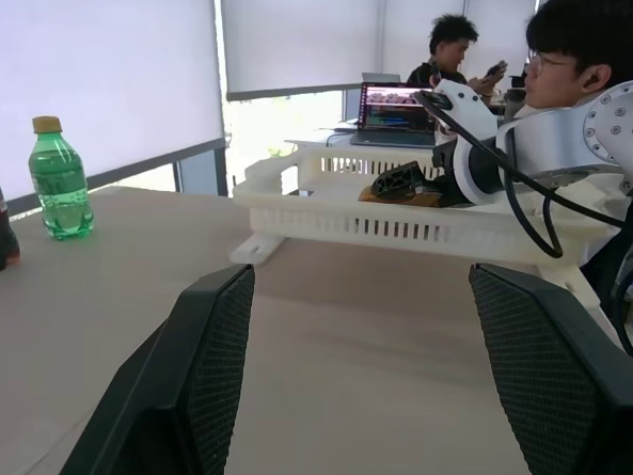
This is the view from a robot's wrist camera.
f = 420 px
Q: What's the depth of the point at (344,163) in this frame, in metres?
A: About 0.640 metres.
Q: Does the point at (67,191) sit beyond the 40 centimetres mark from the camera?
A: Yes
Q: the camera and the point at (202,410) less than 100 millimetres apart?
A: Yes
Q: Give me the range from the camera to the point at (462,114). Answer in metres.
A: 0.347 metres from the camera.
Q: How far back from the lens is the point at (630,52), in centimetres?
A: 74.8 centimetres.
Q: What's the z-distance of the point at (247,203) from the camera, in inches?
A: 16.4 inches or so.
